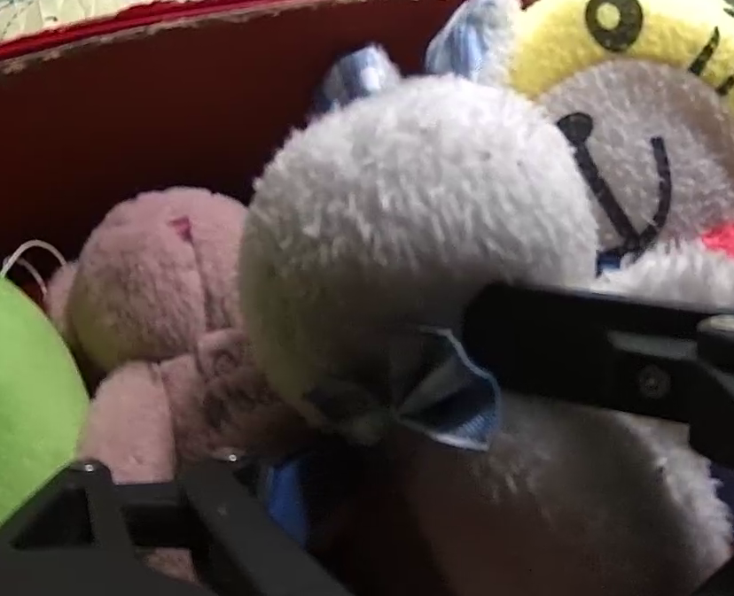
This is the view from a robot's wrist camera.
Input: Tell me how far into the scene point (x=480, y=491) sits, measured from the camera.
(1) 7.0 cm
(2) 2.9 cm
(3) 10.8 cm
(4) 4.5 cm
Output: (3)
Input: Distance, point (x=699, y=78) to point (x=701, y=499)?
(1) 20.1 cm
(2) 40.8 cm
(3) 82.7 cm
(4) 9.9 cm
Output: (4)
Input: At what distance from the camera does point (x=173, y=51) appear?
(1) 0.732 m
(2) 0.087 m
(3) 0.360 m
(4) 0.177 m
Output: (4)
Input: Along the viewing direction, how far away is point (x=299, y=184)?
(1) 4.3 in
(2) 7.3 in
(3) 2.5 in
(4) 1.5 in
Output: (1)
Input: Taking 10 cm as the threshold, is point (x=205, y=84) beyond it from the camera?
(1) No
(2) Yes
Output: (2)
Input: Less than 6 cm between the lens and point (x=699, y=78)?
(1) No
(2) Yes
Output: (1)
